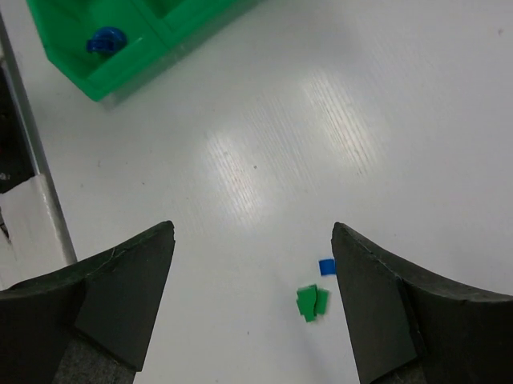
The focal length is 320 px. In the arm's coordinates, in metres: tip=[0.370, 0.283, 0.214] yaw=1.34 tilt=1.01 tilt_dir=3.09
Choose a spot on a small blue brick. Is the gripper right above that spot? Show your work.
Small blue brick: pixel (326, 266)
Spot straight below the gripper: (310, 227)
Offset right in the picture ~ 0.015 m
Offset up in the picture ~ -0.040 m
Picture right, in the arm's axes = (cos(yaw), sin(yaw)) = (cos(1.34), sin(1.34)) = (0.229, 0.973)
Picture up, in the arm's axes = (-sin(yaw), cos(yaw)) = (-0.973, 0.229)
Move = offset right * picture right + offset up * picture up = 0.015 * (0.229, 0.973) + (-0.040) * (-0.973, 0.229) = (0.042, 0.005) m
Target = tip + move = (0.370, 0.283) + (0.042, 0.005) = (0.412, 0.288) m
Distance to move = sqrt(0.042**2 + 0.005**2) = 0.042 m
Lined up (within 0.02 m)? 0.042 >= 0.02, so no
